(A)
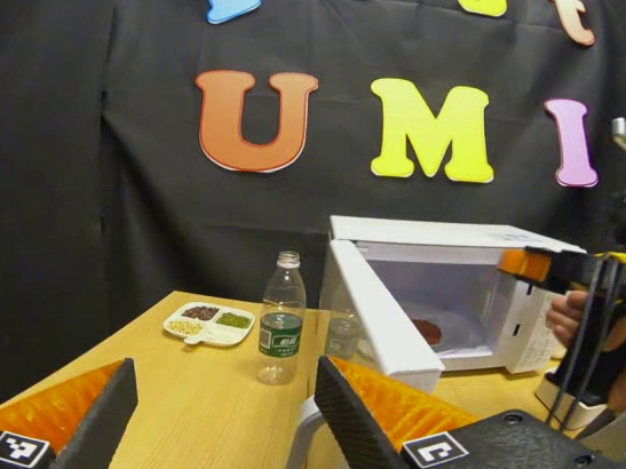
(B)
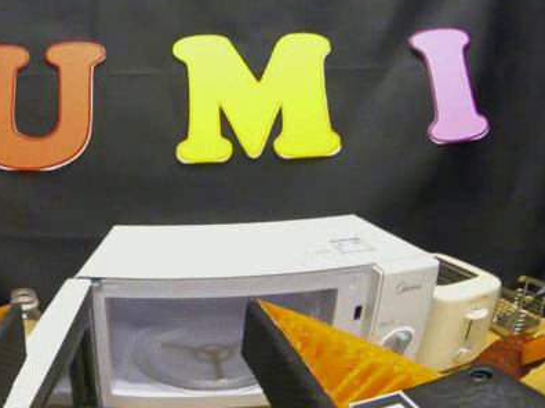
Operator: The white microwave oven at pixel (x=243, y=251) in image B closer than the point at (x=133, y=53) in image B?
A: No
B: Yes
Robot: B
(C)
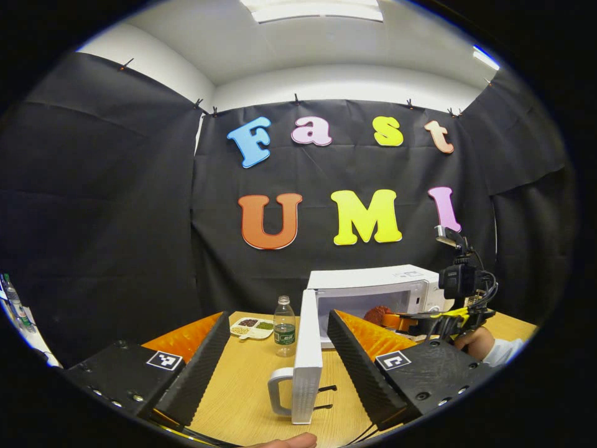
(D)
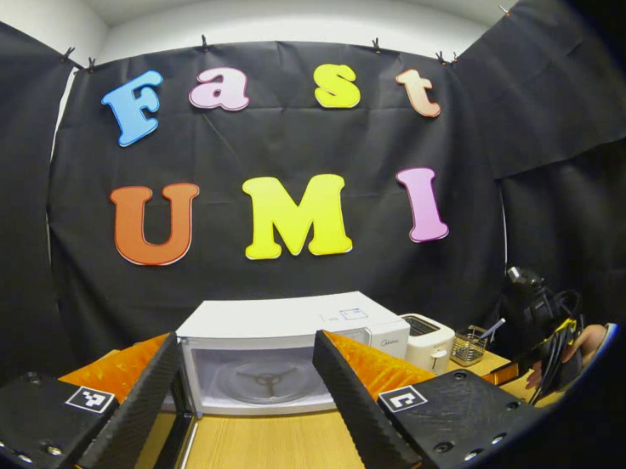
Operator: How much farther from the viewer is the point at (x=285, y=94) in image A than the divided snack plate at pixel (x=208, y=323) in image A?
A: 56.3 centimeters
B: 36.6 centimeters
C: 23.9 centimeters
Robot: C
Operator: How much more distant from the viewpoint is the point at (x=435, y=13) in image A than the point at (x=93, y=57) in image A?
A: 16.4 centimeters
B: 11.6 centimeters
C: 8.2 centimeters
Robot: A
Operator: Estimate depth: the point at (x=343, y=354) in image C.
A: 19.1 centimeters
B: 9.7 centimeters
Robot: B
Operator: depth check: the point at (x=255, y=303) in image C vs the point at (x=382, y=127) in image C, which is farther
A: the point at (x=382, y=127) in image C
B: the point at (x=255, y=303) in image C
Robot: A
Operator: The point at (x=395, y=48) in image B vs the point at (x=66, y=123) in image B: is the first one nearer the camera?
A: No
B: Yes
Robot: A
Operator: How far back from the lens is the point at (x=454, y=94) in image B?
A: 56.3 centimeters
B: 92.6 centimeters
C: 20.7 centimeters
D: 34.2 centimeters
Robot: B
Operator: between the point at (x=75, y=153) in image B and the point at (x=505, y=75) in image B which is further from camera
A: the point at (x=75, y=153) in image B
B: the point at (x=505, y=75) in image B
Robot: B
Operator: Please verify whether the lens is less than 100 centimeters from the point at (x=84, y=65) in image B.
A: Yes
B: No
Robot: A
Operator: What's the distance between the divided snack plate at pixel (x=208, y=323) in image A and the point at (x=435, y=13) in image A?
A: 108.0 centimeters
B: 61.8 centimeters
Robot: A
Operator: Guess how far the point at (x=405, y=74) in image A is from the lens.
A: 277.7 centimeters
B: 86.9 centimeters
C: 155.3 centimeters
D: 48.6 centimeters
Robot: B
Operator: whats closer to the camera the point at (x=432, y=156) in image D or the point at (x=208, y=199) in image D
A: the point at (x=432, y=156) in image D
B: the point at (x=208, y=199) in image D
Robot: B
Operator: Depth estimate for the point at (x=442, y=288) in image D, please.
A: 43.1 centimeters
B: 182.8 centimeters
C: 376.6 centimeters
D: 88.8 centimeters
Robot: D
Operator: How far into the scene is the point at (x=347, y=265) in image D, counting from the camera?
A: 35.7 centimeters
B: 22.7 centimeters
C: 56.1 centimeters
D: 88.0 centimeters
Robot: D
